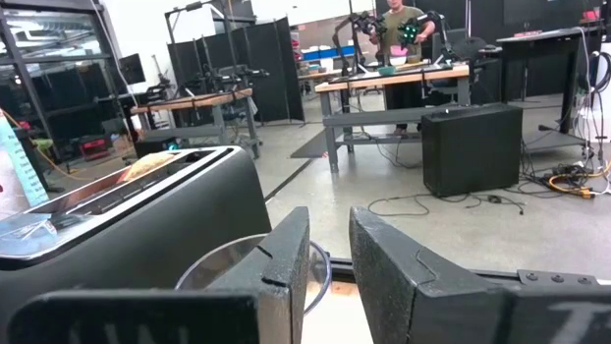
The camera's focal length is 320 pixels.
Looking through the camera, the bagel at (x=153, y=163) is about 314 mm away.
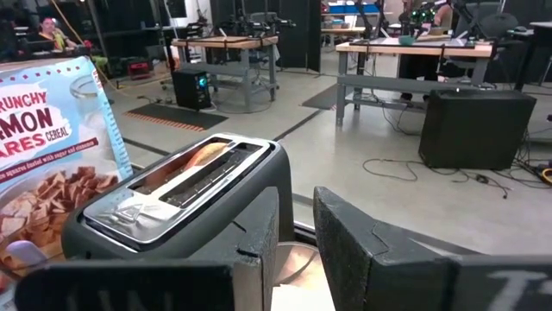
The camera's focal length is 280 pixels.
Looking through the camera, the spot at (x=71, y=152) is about 340 mm away.
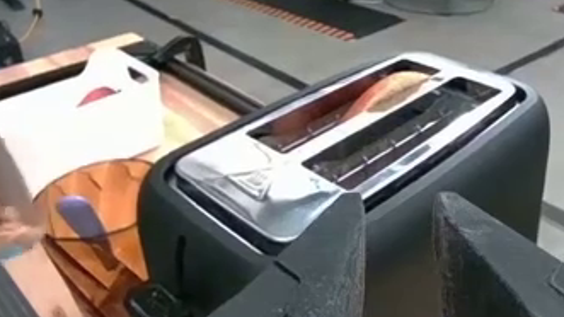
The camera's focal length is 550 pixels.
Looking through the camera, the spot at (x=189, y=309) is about 248 mm away.
